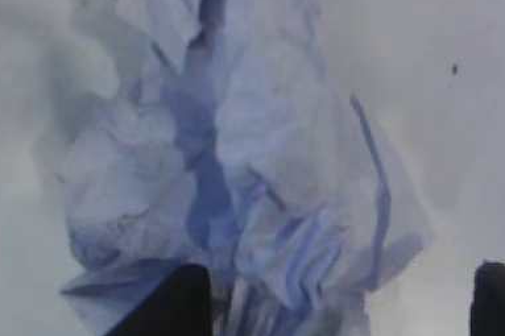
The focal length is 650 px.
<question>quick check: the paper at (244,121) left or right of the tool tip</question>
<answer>Left.</answer>
